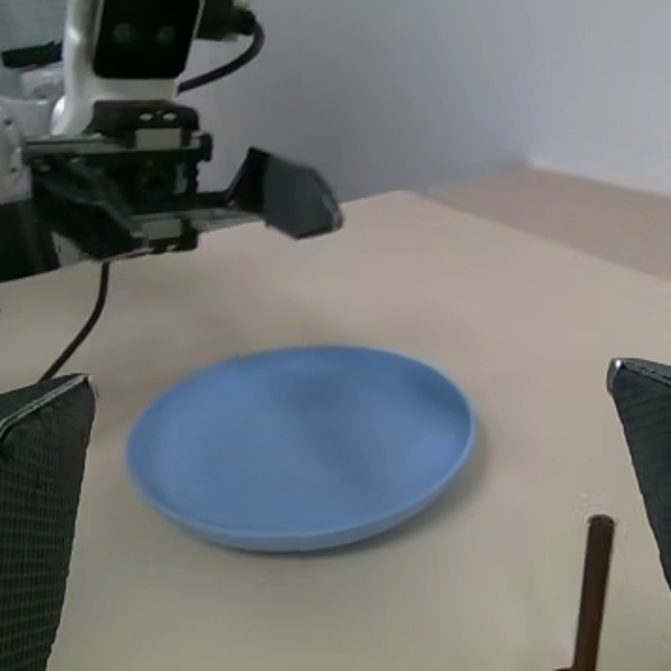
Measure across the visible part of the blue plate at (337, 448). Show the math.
Physical span ≈ 18.4 cm
Opposite edges: (129, 448), (468, 448)
Span in the image = 468 - 129 = 339 px
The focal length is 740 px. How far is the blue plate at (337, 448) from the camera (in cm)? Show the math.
Depth = focal length * physical span / span in the image = 740 * 18.4 / 339 = 40.2 cm
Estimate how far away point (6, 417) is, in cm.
7.7
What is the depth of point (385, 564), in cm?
33.1
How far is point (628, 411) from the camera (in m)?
0.098
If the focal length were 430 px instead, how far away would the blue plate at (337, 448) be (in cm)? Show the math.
Depth = focal length * physical span / span in the image = 430 * 18.4 / 339 = 23.3 cm
